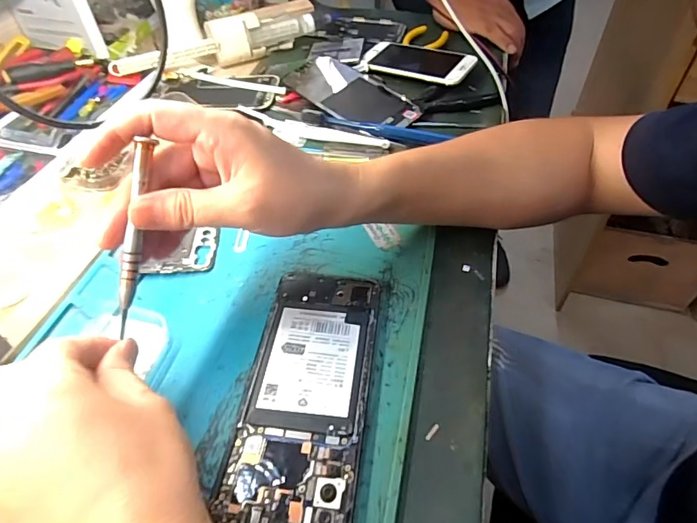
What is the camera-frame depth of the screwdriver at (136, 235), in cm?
24.8
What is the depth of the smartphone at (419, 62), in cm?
55.3
